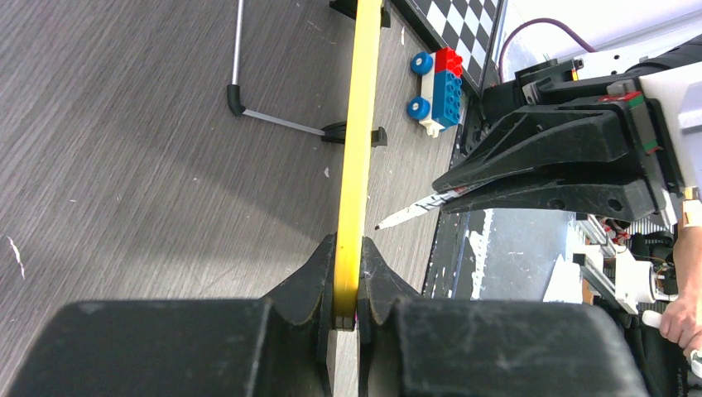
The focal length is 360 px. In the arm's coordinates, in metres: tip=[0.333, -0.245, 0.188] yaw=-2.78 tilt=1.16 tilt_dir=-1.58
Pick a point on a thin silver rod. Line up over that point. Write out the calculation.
Thin silver rod: at (249, 113)
Going straight down, the gripper lands at: (207, 249)
Offset right in the image: about 0.027 m
Offset up in the image: about 0.117 m
Image right, in the arm's axes = (cos(yaw), sin(yaw)) = (cos(-2.78), sin(-2.78)) = (-0.935, -0.354)
Image up, in the arm's axes = (-sin(yaw), cos(yaw)) = (0.354, -0.935)
Move = offset right * image right + offset up * image up = 0.027 * (-0.935, -0.354) + 0.117 * (0.354, -0.935) = (0.016, -0.119) m
New position = tip + move = (0.333, -0.245) + (0.016, -0.119) = (0.349, -0.364) m
Distance to move = sqrt(0.016^2 + (-0.119)^2) = 0.120 m
Lined up to begin with (within 0.02 m)? 0.120 >= 0.02, so no
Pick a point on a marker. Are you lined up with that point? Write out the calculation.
Marker: at (432, 202)
Going straight down, the gripper lands at: (207, 249)
Offset right in the image: about 0.115 m
Offset up in the image: about 0.032 m
Image right, in the arm's axes = (cos(yaw), sin(yaw)) = (cos(-2.78), sin(-2.78)) = (-0.935, -0.354)
Image up, in the arm's axes = (-sin(yaw), cos(yaw)) = (0.354, -0.935)
Move = offset right * image right + offset up * image up = 0.115 * (-0.935, -0.354) + 0.032 * (0.354, -0.935) = (-0.096, -0.071) m
New position = tip + move = (0.333, -0.245) + (-0.096, -0.071) = (0.237, -0.316) m
Distance to move = sqrt((-0.096)^2 + (-0.071)^2) = 0.119 m
Lined up (within 0.02 m)? 0.119 >= 0.02, so no
